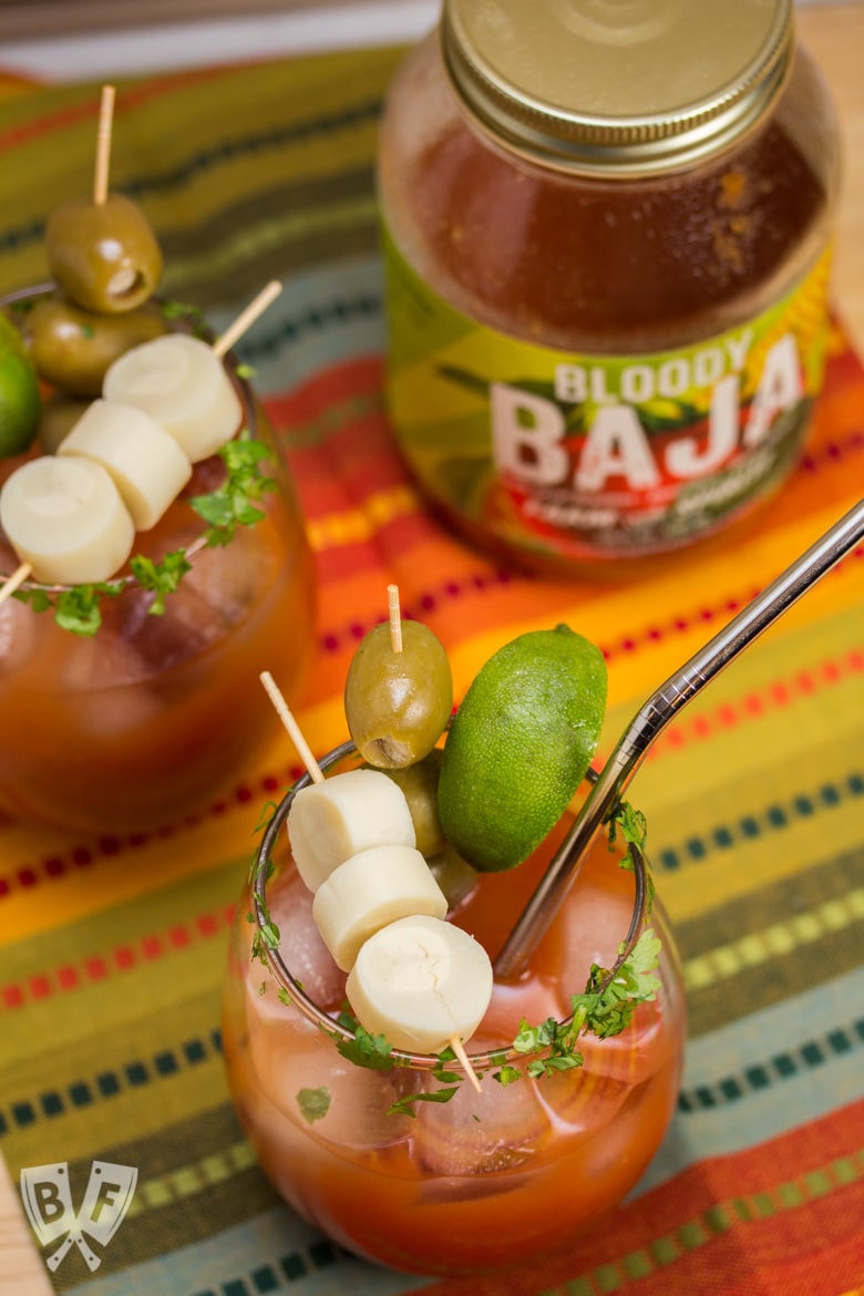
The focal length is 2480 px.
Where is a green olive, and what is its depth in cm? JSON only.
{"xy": [398, 695], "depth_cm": 45.3}
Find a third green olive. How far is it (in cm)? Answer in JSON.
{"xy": [83, 341], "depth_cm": 52.8}
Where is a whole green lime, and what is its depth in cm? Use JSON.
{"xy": [521, 747], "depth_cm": 45.4}
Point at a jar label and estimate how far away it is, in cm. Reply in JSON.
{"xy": [602, 423], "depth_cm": 58.2}
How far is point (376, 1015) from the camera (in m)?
0.436
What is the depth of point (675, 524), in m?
0.617
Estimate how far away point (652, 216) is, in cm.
55.8
